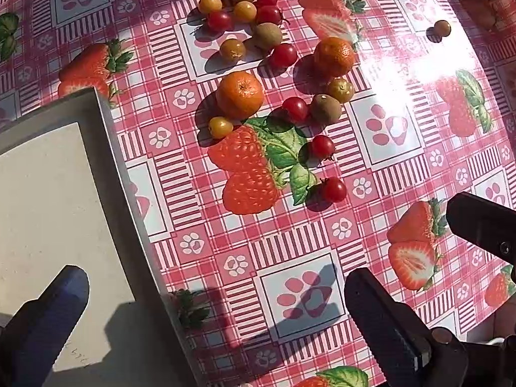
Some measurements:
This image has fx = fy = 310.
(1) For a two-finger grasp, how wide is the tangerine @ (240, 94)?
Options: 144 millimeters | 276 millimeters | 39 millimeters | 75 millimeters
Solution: 39 millimeters
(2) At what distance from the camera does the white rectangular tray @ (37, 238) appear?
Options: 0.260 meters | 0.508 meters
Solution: 0.260 meters
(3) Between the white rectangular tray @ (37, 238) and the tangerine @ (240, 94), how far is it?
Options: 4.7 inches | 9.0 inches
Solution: 9.0 inches
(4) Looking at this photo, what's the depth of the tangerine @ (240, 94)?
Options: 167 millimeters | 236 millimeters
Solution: 236 millimeters
